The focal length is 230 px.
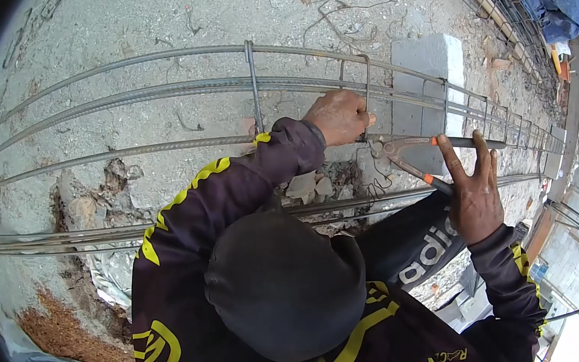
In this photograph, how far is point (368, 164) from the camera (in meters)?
0.636

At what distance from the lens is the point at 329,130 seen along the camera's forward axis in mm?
267

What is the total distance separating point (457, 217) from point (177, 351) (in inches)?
14.28

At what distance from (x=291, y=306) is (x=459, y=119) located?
21.70 inches

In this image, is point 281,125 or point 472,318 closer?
point 281,125

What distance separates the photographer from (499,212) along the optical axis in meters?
0.217

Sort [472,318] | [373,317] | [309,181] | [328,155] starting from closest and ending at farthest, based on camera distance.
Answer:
[373,317], [328,155], [309,181], [472,318]

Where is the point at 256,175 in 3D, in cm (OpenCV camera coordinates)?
(-3.8, -0.6, 26.0)

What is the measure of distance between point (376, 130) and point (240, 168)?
1.576ft

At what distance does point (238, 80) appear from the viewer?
10.61 inches

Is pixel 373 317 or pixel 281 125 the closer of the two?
pixel 373 317

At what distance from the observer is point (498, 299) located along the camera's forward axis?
0.211 m

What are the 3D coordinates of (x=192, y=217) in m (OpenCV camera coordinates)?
(-0.110, 0.039, 0.240)

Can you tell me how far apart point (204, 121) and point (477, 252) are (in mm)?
540

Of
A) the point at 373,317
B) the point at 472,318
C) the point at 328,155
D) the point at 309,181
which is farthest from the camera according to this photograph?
the point at 472,318

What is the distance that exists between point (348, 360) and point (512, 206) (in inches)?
81.55

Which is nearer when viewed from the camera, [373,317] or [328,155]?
[373,317]

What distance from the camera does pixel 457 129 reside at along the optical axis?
0.430 meters

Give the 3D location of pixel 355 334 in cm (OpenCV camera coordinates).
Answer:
(6.1, 15.3, 18.5)

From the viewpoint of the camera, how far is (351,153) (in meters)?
0.609

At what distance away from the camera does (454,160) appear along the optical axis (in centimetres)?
25.1

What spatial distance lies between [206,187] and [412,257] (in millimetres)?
379

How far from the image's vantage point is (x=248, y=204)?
26.2cm
